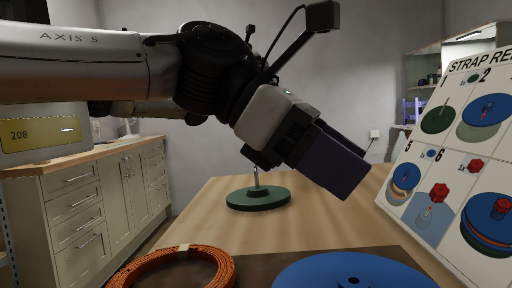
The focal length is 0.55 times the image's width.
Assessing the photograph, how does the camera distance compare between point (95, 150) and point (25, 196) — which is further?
point (95, 150)

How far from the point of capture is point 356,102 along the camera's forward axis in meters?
2.786

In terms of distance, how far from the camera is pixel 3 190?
1335 millimetres

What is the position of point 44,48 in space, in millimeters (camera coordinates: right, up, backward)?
(-153, 69, -206)

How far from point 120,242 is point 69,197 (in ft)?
1.974

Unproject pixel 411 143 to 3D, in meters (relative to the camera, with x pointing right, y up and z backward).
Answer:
(0.291, 0.001, -0.533)

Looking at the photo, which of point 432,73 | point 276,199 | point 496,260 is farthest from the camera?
point 432,73

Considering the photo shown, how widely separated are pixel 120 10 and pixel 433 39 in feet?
9.866

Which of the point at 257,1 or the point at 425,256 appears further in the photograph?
the point at 257,1

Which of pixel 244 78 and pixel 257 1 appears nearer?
pixel 244 78

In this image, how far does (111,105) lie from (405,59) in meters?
2.699

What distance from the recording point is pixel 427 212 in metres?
0.408

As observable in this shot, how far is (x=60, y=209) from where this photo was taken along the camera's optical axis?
1.464m

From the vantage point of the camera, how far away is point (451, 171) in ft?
1.306

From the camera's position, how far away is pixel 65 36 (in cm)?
22.1

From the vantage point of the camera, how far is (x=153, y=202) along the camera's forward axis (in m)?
2.558

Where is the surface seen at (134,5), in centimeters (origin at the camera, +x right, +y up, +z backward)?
(-117.7, 134.2, -276.3)

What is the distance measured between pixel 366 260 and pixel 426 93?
2.841 meters

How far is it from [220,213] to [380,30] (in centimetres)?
272.7

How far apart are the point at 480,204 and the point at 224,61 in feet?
1.080

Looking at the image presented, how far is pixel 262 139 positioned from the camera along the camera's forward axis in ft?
0.801

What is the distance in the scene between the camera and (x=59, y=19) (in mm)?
2224

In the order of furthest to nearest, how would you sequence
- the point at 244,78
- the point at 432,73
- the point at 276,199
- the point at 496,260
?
the point at 432,73
the point at 276,199
the point at 496,260
the point at 244,78
